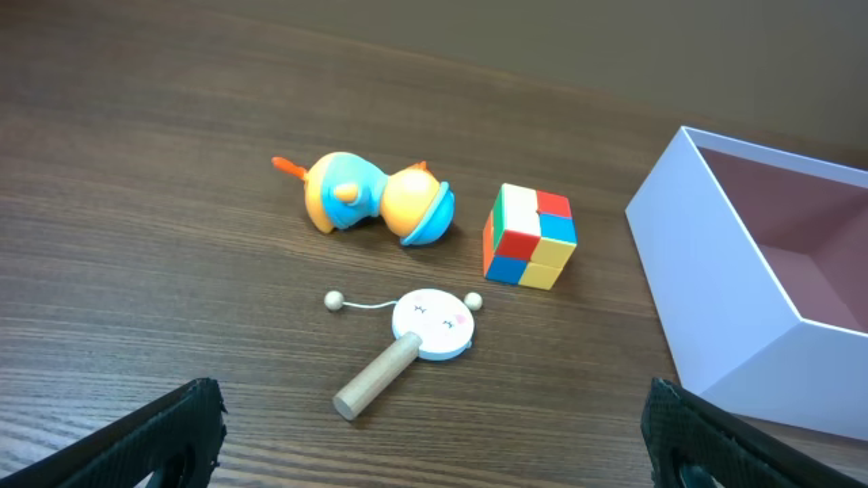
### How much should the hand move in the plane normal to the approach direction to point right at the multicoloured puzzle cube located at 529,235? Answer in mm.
60 millimetres to the right / 46 millimetres down

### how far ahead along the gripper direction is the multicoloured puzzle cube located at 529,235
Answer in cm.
approximately 18.5 centimetres

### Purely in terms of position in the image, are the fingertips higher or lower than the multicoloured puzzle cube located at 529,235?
lower

